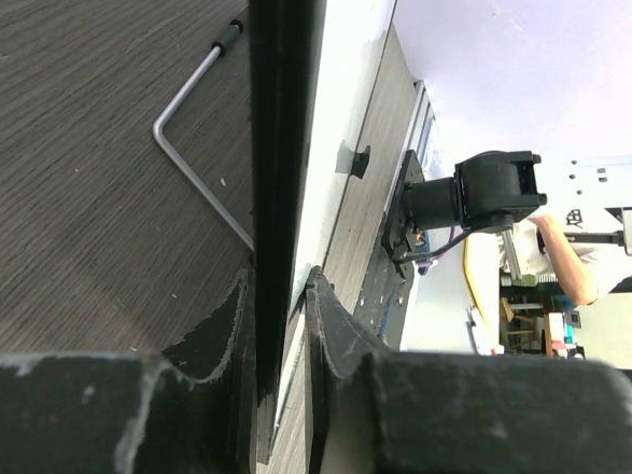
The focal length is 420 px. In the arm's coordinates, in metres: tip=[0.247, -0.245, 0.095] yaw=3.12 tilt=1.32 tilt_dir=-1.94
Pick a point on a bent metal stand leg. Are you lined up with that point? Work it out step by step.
Bent metal stand leg: pixel (181, 164)
Where the gripper would land if it went straight down: (129, 297)
Error right in the picture ≈ 0.024 m
Error up in the picture ≈ 0.077 m
Picture right, in the arm's axes = (cos(yaw), sin(yaw)) = (cos(3.12), sin(3.12)) = (-1.000, 0.022)
Picture up, in the arm's axes = (-sin(yaw), cos(yaw)) = (-0.022, -1.000)
Move = error right × picture right + error up × picture up = 0.024 × (-1.000, 0.022) + 0.077 × (-0.022, -1.000) = (-0.026, -0.076) m
Target = tip + move = (0.247, -0.245) + (-0.026, -0.076) = (0.221, -0.321) m
Distance to move = √((-0.026)² + (-0.076)²) = 0.080 m
Lined up (within 0.02 m)? 0.080 ≥ 0.02, so no
